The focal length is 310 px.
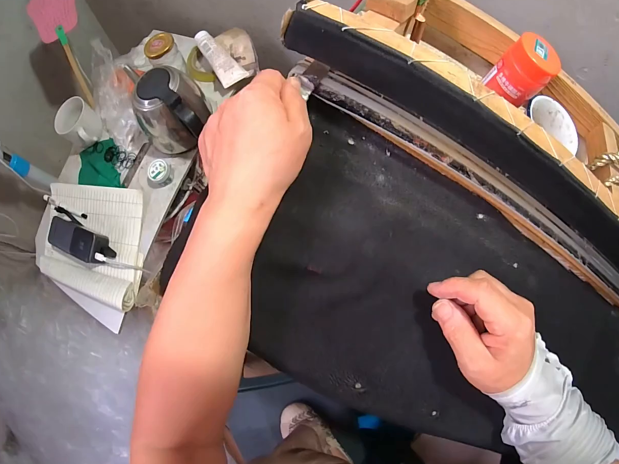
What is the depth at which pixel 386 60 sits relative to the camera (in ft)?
0.623

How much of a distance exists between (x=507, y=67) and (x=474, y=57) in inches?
4.39

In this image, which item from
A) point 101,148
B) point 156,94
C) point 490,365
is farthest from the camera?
point 101,148

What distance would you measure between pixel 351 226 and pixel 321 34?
15.4 centimetres

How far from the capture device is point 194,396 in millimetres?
182

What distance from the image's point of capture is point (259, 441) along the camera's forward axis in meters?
0.558

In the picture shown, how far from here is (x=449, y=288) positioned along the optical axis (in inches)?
8.31

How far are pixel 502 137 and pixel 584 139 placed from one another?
204 millimetres

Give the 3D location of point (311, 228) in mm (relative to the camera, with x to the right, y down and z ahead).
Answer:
(2, -3, 254)

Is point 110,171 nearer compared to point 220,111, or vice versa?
point 220,111

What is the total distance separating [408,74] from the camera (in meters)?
0.191

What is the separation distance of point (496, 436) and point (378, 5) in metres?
0.416

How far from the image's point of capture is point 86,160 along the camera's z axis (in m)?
0.504

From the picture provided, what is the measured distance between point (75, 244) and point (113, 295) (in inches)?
4.38

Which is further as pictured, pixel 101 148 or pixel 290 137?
pixel 101 148

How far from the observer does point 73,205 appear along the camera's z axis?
485mm

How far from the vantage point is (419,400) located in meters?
0.236

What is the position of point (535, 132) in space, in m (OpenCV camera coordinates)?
(0.168, -0.071, 0.180)

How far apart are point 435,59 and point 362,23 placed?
61 mm

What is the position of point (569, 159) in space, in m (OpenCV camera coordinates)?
(0.204, -0.052, 0.177)

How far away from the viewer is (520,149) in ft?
0.613

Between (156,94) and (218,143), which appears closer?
(218,143)

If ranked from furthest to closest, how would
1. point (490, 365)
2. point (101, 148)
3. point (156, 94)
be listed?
1. point (101, 148)
2. point (156, 94)
3. point (490, 365)
